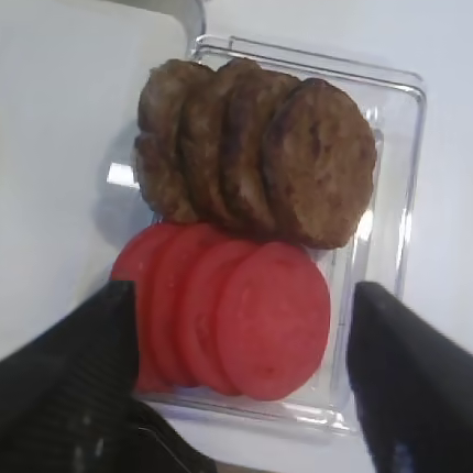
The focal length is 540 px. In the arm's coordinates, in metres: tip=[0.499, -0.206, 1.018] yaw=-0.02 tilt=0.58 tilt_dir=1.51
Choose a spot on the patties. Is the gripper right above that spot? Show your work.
Patties: at (255, 150)
Where the gripper would land: (234, 319)
Offset right in the image: about 0.010 m
Offset up in the image: about 0.084 m
Image right, in the arm's axes = (cos(yaw), sin(yaw)) = (cos(-0.02), sin(-0.02)) = (1.000, -0.020)
Image up, in the arm's axes = (-sin(yaw), cos(yaw)) = (0.020, 1.000)
Move = offset right * image right + offset up * image up = 0.010 * (1.000, -0.020) + 0.084 * (0.020, 1.000) = (0.012, 0.084) m
Target = tip + move = (0.499, -0.206) + (0.012, 0.084) = (0.511, -0.122) m
Distance to move = sqrt(0.012^2 + 0.084^2) = 0.085 m
Lined up (within 0.02 m)? 0.085 >= 0.02, so no
